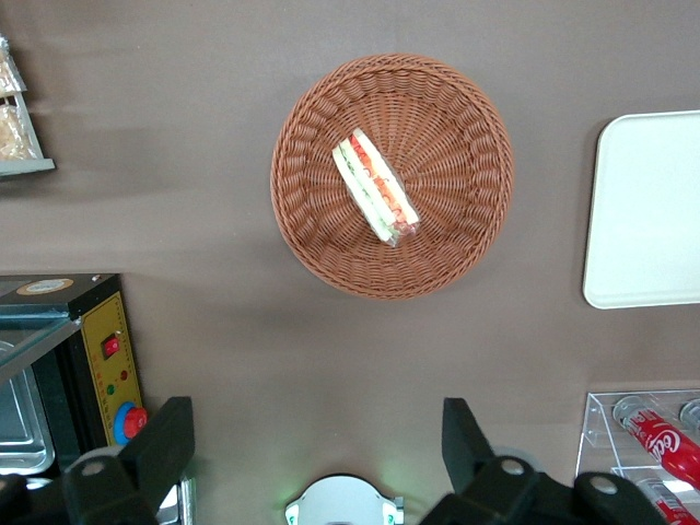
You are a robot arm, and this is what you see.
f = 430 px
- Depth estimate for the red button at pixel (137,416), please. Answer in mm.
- That's 603 mm.
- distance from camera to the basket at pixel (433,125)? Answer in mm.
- 530 mm, roughly.
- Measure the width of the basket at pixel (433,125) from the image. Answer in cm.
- About 28.9 cm across.
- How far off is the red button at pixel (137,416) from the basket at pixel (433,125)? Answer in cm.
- Close to 57.1 cm.
